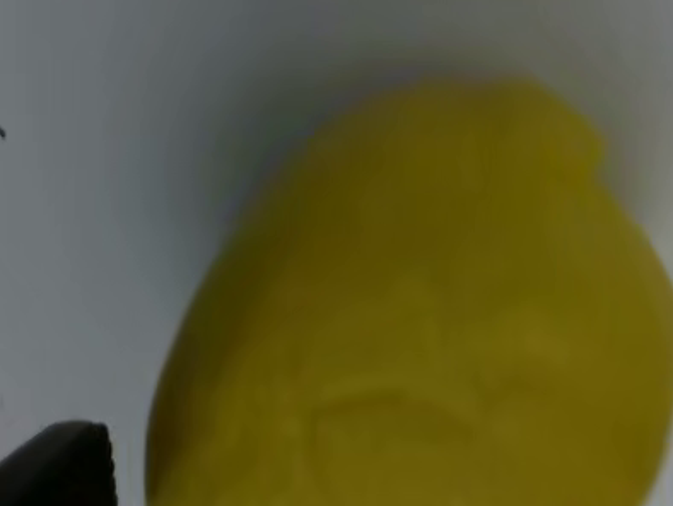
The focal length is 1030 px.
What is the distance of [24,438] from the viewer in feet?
0.755

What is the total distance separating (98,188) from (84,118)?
0.014m

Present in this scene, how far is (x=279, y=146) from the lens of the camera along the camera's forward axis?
18.3cm

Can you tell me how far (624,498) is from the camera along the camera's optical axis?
132mm

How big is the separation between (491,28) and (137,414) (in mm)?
109

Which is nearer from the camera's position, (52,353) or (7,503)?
(7,503)

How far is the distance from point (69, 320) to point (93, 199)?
1.11 inches

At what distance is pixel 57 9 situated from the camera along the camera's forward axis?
18.6cm

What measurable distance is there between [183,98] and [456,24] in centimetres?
5.1

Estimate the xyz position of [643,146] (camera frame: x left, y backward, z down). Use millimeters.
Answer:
(-50, -164, -17)

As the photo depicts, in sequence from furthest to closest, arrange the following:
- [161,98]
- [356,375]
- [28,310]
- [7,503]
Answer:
[28,310] > [161,98] > [356,375] > [7,503]

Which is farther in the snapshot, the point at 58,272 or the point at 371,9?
the point at 58,272

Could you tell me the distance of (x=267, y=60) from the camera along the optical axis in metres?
0.178

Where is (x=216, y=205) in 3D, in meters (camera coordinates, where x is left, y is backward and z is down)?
(0.022, -0.192, -0.009)

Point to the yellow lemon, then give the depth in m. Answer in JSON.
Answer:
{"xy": [417, 353], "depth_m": 0.122}

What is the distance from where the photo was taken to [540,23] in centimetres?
16.1

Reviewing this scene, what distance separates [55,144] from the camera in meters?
0.197

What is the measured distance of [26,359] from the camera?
221 millimetres
